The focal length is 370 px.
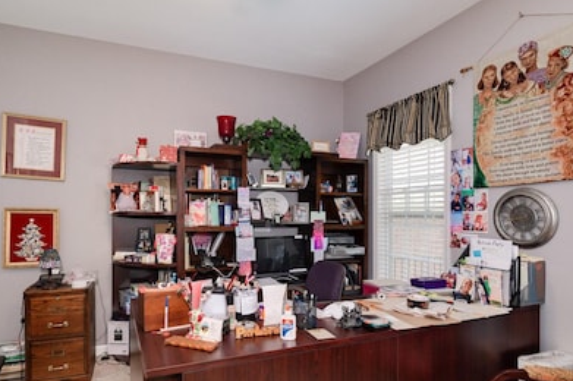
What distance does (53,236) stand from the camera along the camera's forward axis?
309cm

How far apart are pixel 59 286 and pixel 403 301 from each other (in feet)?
8.52

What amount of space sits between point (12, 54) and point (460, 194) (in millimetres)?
3862

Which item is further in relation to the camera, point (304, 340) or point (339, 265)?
point (339, 265)

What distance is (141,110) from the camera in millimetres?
3484

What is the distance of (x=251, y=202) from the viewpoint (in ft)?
12.0

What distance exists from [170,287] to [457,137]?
2457mm

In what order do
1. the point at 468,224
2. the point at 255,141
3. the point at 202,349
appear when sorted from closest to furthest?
the point at 202,349 → the point at 468,224 → the point at 255,141

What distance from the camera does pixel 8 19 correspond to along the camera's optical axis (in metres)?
3.01

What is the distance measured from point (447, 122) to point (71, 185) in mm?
3256

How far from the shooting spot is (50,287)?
8.94 ft

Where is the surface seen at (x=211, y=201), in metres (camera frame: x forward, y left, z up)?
(3.33, 0.70, -0.12)

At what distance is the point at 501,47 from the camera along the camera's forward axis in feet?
8.81

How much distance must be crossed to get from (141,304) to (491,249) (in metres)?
2.11

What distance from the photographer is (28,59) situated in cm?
312

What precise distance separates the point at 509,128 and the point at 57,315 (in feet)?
11.6

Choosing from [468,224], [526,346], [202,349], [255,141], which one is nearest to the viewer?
[202,349]

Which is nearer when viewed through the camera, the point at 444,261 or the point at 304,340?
the point at 304,340

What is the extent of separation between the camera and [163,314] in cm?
166

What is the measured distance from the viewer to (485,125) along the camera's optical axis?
2.75 m

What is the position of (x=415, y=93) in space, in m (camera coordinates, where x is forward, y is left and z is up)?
(3.40, -1.15, 0.85)

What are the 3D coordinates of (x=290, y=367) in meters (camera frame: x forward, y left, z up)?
(1.46, -0.02, -0.73)
